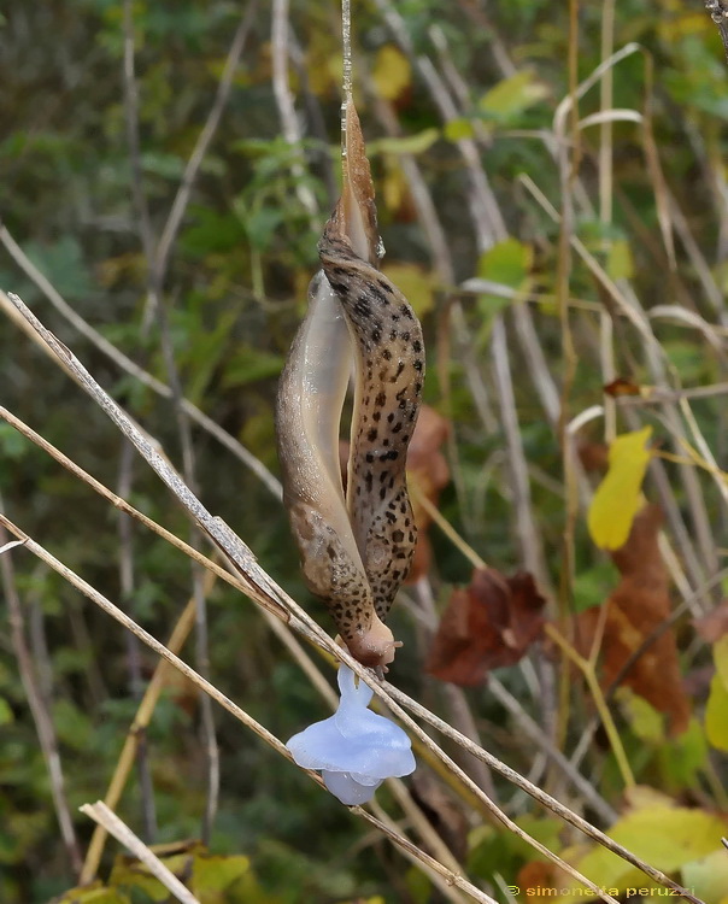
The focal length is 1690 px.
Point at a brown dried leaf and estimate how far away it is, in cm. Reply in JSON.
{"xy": [640, 623], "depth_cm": 49.9}
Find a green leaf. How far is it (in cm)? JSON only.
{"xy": [503, 274], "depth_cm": 52.3}
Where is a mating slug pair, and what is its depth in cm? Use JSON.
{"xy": [382, 421], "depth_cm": 34.0}
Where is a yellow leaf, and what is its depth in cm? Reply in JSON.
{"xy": [620, 489], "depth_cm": 44.6}
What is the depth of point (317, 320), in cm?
34.6
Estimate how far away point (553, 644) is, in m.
0.51
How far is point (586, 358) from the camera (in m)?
0.69
